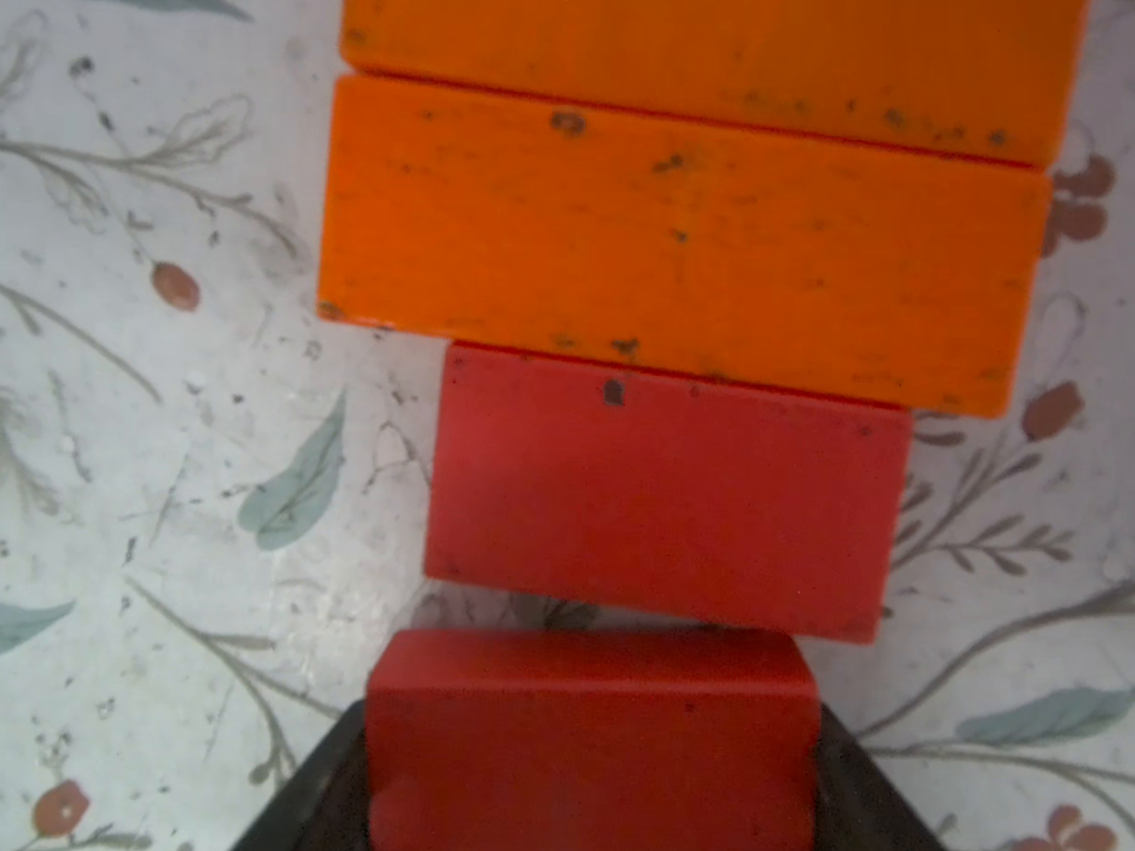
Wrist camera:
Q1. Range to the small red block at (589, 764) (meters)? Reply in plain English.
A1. Depth: 0.082 metres.

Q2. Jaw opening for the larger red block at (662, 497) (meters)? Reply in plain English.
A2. Looks like 0.029 metres.

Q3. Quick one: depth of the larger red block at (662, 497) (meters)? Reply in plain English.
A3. Somewhere near 0.080 metres.

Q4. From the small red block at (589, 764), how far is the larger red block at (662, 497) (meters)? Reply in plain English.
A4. Just about 0.035 metres.

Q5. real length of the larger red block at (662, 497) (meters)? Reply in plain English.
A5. I make the larger red block at (662, 497) about 0.060 metres.

